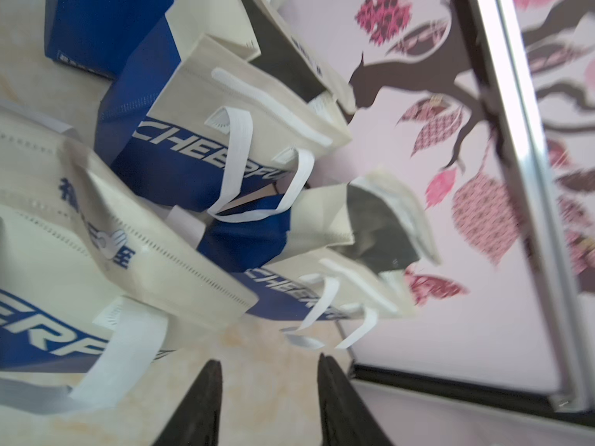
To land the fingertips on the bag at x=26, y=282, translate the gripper 113 millimetres to the left, 11 millimetres up and 33 millimetres forward.
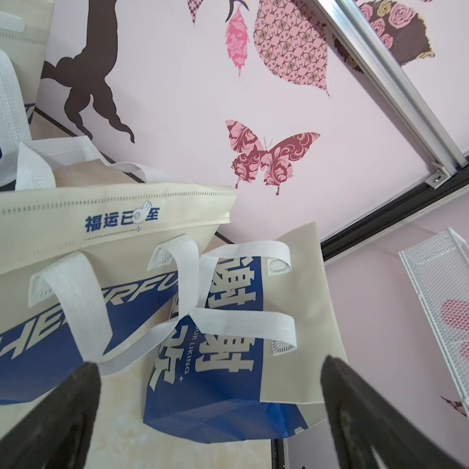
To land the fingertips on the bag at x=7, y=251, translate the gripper 99 millimetres to the left, 20 millimetres up and 45 millimetres forward.
